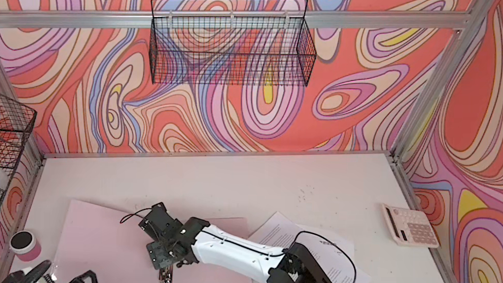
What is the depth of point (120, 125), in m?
1.194
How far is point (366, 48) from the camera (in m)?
1.018
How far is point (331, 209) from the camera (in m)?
1.092
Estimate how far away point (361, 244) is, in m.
1.018
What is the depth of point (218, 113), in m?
1.169
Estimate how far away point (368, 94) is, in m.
1.128
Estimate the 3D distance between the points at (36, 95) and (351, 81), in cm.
91.7
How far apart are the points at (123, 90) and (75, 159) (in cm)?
31.0
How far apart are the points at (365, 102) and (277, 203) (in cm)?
41.3
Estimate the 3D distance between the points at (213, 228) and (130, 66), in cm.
57.1
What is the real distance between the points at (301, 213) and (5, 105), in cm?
81.3
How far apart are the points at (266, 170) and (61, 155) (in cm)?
69.2
